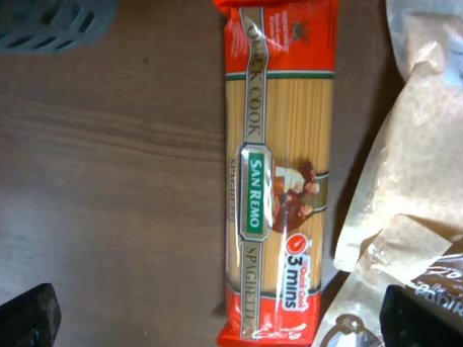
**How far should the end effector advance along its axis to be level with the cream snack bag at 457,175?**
15.7cm or so.

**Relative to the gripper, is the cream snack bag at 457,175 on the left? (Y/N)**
N

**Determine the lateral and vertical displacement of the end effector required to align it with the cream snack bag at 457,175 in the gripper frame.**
You'd move 17.9cm right and 2.8cm down.

